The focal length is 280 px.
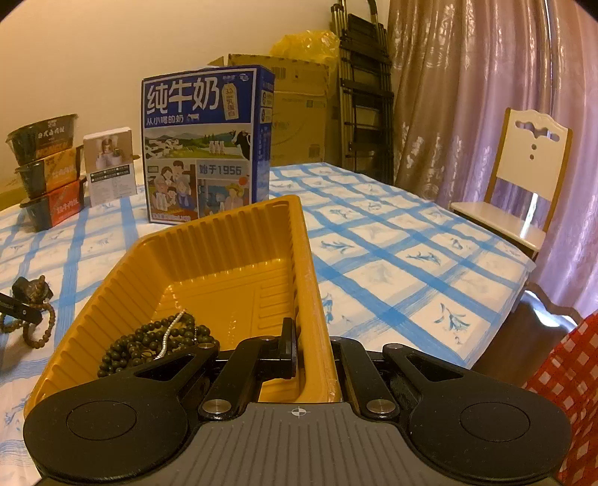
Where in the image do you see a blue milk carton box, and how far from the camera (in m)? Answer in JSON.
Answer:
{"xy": [203, 149], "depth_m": 0.413}

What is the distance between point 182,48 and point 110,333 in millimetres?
1312

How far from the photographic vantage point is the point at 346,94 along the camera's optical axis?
4.411 ft

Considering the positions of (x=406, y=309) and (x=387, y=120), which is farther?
(x=387, y=120)

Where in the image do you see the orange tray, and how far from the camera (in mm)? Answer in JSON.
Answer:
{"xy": [209, 239], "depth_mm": 288}

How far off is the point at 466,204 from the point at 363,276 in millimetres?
924

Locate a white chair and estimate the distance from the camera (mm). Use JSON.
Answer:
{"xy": [519, 175], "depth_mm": 964}

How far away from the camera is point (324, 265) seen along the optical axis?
15.61 inches

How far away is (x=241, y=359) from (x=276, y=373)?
0.047 feet

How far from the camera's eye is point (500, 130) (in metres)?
1.04

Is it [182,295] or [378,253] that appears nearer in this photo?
[182,295]

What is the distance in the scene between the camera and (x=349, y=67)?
131.2cm

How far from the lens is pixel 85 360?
155mm

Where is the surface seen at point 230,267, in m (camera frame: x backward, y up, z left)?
(-0.297, -0.009, 0.073)

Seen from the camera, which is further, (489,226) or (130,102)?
(130,102)

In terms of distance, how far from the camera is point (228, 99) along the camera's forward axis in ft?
1.21

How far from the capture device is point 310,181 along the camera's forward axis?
31.40 inches

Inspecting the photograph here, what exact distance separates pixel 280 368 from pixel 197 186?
0.43 meters

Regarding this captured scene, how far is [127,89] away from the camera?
887mm

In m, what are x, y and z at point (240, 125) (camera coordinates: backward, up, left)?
(-0.387, 0.203, 0.088)
